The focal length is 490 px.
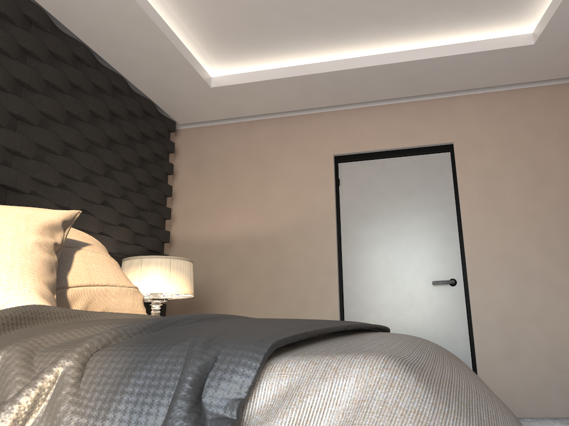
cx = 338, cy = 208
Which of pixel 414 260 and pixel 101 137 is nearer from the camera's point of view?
pixel 101 137

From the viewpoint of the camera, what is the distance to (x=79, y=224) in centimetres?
302

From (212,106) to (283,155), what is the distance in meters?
0.71

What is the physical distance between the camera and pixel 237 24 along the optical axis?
335 centimetres

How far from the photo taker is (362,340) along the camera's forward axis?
2.54 ft

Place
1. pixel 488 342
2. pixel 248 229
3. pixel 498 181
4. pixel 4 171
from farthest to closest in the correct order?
pixel 248 229
pixel 498 181
pixel 488 342
pixel 4 171

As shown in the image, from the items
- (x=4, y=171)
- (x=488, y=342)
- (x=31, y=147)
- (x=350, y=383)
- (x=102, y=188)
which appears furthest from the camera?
(x=488, y=342)

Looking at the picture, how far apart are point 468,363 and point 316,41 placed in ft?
8.56

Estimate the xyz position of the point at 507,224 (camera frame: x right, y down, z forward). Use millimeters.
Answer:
(1296, 124, 3743)

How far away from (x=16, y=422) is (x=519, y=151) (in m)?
3.86

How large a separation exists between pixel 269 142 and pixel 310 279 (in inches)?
50.0

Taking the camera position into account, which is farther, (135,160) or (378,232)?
(378,232)

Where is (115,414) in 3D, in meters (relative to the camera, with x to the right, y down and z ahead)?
(-0.22, 0.21, 0.49)

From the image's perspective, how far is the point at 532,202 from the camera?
3.75 metres

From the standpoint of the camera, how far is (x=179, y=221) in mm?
4279

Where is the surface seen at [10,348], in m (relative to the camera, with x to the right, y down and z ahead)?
(-0.38, 0.16, 0.57)

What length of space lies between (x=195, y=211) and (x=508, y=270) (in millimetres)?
2637

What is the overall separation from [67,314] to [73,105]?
104 inches

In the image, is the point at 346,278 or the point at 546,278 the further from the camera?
the point at 346,278

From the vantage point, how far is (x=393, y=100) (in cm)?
417

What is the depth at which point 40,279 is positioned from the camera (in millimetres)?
1190

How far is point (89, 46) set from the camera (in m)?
3.22

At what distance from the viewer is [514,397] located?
3440 mm
